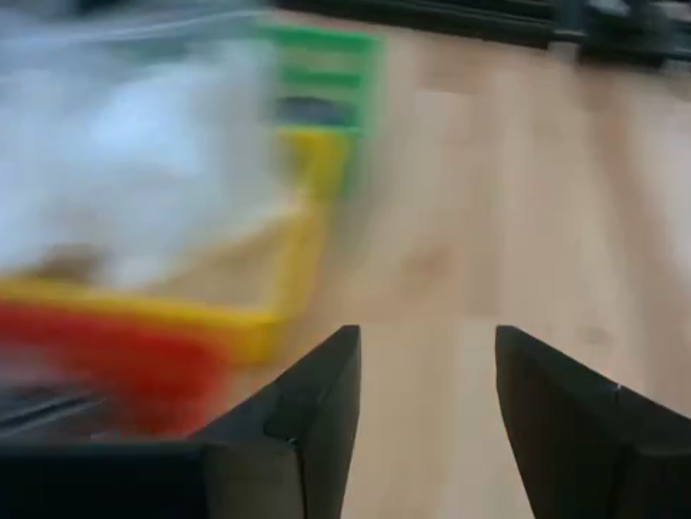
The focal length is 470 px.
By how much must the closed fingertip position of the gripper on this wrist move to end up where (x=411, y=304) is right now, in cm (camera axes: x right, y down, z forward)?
(1.3, 0.3, 13.0)

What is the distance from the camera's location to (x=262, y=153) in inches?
7.97

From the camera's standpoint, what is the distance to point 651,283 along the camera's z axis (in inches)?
9.76

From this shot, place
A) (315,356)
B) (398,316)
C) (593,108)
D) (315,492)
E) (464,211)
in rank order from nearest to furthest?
(315,492) < (315,356) < (398,316) < (464,211) < (593,108)

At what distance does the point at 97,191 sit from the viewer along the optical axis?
0.18 meters

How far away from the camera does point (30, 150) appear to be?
0.19m

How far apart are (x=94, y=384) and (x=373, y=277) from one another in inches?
5.26

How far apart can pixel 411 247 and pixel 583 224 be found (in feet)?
0.37

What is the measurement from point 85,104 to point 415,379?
0.17 metres

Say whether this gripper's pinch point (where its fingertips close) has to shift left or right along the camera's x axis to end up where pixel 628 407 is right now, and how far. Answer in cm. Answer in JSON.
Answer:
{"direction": "right", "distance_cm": 1.9}

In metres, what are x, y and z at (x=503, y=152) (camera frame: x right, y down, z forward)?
(0.113, -0.077, 0.323)

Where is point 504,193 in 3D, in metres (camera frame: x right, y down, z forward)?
(0.104, -0.043, 0.294)

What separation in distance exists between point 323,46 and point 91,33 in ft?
0.56

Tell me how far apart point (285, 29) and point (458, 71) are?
160mm

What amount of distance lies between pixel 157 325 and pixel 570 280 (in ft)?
0.68

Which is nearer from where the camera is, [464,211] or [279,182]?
[279,182]

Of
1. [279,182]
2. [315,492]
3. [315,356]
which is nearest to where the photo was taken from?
[315,492]

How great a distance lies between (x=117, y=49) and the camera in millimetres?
176

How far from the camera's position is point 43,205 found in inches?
7.34

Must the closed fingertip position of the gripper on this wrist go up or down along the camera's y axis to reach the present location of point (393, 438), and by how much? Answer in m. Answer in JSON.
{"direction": "down", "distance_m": 0.055}

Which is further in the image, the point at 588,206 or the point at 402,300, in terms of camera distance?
the point at 588,206

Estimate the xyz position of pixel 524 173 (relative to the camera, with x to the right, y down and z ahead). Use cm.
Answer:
(12.3, -5.9, 30.8)

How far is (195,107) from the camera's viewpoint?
0.18m

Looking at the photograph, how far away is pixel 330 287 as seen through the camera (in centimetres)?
24.5

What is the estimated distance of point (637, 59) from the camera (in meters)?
0.41

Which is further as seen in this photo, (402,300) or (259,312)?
(402,300)

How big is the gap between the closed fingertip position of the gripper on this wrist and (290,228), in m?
0.11
